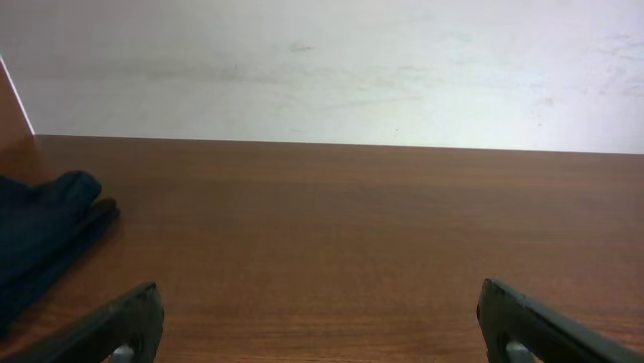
Input: What is the current distance between the fingertips and the dark garment at x=54, y=222, in cm? Return JSON.
Output: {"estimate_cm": 36.8}
